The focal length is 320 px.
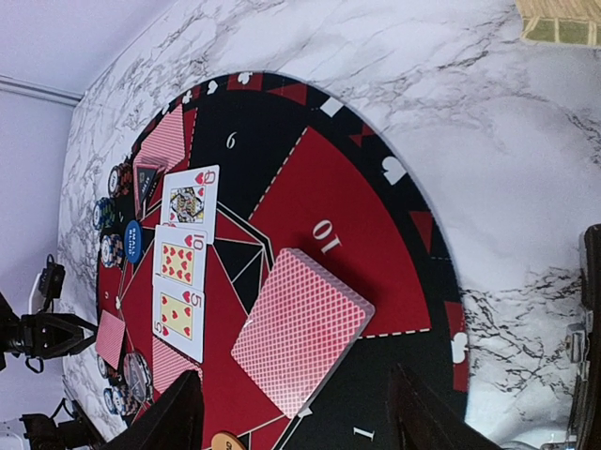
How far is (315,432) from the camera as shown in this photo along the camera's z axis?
177mm

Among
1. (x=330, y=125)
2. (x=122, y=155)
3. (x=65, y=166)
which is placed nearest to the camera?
(x=330, y=125)

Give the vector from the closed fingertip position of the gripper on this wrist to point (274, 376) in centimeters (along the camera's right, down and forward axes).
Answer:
(-1.2, 4.2, 9.0)

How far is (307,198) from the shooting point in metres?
0.196

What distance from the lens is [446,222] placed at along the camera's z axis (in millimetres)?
146

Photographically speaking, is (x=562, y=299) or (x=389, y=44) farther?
(x=389, y=44)

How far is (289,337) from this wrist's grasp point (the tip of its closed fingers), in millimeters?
87

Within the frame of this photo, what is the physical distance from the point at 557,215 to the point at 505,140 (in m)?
0.043

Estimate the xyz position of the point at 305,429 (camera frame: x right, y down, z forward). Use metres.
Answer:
(0.008, 0.135, 0.182)

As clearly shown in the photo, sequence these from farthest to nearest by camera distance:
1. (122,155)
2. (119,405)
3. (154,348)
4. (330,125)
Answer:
(122,155) → (119,405) → (154,348) → (330,125)

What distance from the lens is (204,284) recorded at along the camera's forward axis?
25.1 centimetres

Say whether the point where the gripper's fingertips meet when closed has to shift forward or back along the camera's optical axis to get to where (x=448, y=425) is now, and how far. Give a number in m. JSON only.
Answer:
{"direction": "back", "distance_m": 0.035}

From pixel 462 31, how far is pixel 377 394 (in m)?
0.206

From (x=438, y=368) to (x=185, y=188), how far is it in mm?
240

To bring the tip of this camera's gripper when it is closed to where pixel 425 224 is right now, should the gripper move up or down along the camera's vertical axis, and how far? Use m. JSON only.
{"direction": "up", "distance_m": 0.051}

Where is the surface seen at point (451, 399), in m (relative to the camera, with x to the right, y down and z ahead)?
(0.079, 0.088, 0.132)

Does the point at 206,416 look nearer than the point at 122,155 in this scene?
Yes

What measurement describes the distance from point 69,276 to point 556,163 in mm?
730

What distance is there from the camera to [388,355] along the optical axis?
0.156m

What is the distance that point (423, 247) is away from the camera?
0.151 metres

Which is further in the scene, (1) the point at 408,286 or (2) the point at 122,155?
(2) the point at 122,155

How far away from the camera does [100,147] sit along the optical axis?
463mm

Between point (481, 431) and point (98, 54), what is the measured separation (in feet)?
2.462

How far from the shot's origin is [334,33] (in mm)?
194

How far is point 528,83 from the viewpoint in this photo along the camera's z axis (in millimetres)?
121

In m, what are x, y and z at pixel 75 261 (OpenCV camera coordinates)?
(-0.411, 0.072, 0.517)

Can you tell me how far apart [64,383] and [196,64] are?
2.775 ft
